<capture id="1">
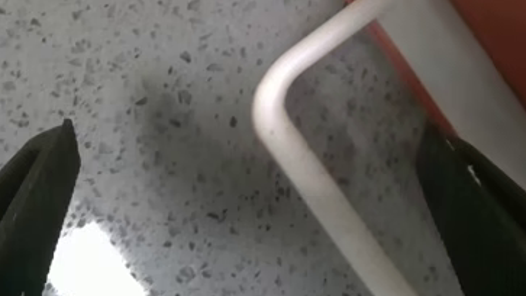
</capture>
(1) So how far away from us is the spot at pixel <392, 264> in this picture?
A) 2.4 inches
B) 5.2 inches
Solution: B
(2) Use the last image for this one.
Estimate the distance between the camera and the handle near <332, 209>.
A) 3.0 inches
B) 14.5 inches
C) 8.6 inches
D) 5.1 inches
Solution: D
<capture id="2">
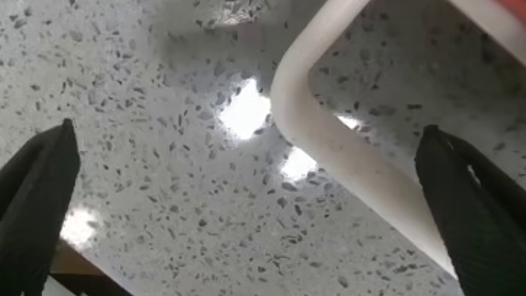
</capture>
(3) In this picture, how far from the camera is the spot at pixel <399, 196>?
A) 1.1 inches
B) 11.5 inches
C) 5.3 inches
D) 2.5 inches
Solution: C
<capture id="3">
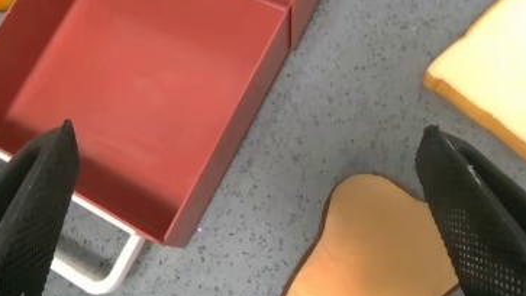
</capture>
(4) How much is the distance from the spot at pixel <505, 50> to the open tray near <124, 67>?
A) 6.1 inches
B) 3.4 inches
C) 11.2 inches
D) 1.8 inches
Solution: C
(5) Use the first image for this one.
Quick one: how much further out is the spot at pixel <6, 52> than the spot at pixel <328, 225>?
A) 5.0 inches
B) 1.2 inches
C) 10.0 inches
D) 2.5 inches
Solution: B
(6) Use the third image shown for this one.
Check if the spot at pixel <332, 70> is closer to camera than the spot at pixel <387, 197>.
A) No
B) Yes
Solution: A
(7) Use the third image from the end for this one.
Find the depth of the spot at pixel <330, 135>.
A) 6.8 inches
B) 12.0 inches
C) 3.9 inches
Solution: A
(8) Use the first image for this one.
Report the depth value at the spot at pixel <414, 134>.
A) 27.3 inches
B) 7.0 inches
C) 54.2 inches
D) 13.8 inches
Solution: B
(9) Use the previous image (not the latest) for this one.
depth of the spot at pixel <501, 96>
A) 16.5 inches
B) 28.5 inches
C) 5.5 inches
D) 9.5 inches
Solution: C
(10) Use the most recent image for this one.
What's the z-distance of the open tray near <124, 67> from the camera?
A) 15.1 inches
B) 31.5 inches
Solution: A
